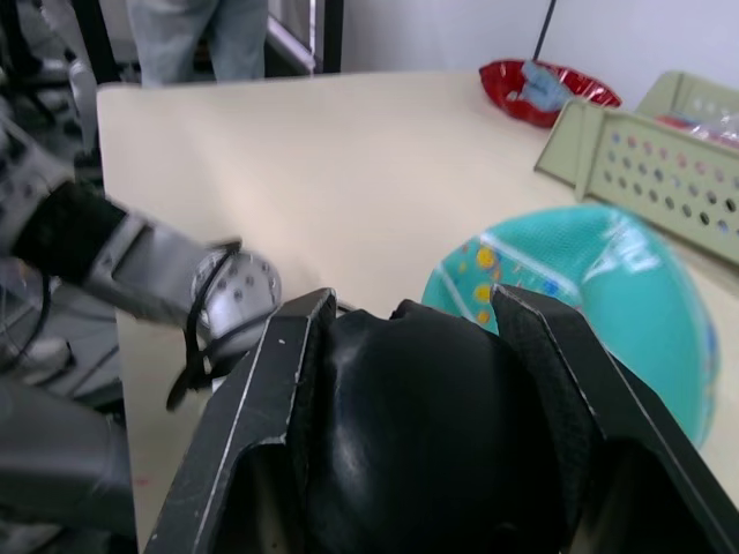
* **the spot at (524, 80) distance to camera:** 78.1 centimeters
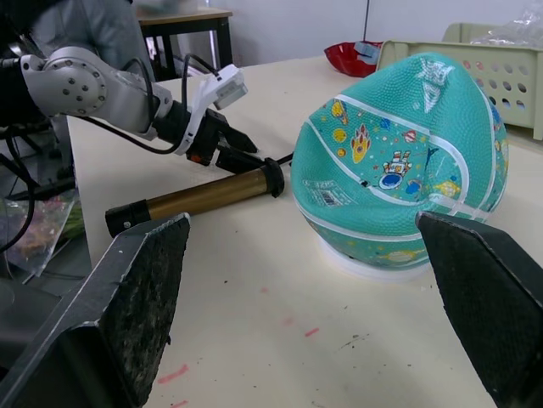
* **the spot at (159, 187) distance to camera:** 41.2 centimeters
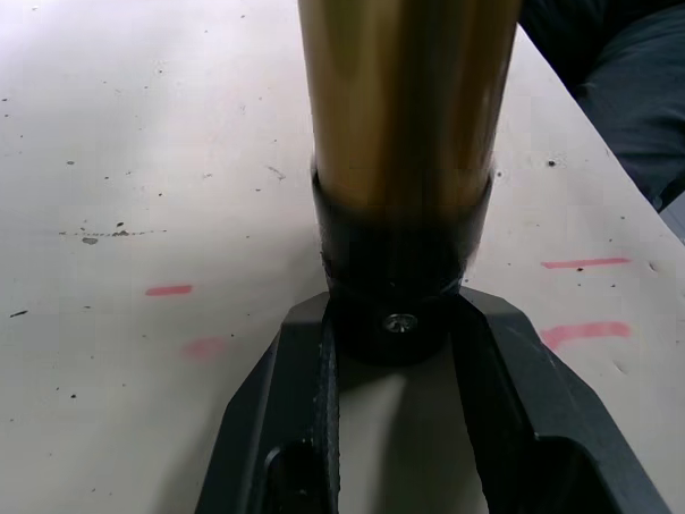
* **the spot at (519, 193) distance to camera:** 13.5 centimeters
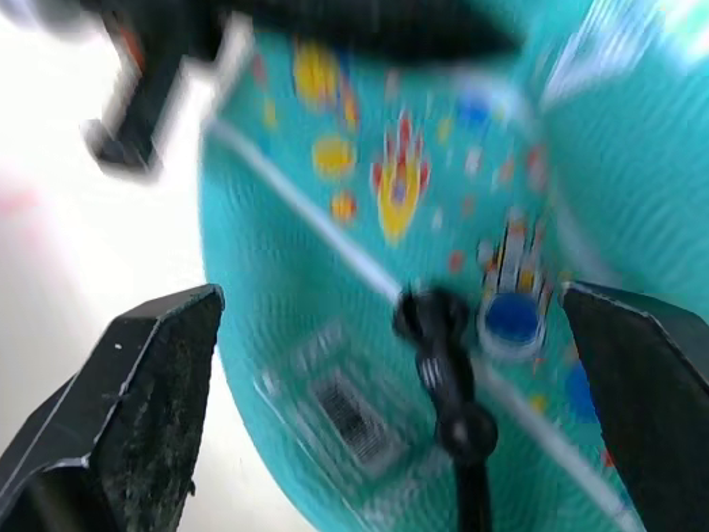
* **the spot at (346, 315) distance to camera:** 14.2 centimeters
